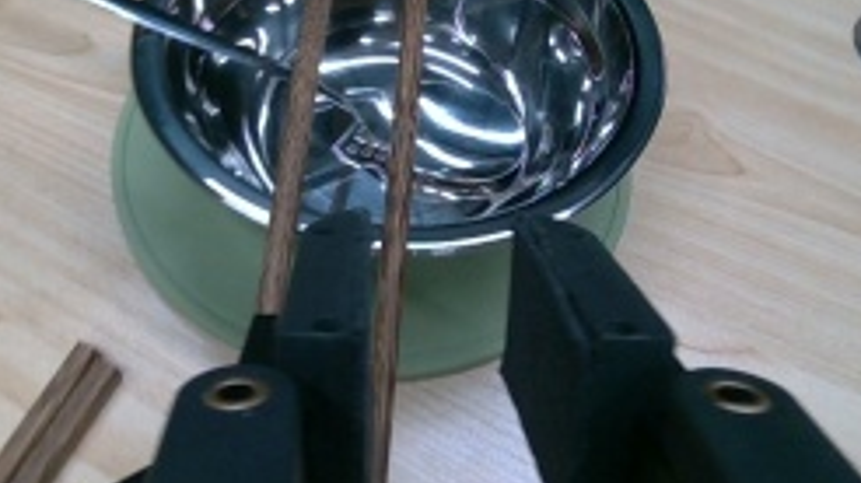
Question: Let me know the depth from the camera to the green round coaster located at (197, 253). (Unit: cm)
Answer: 21.7

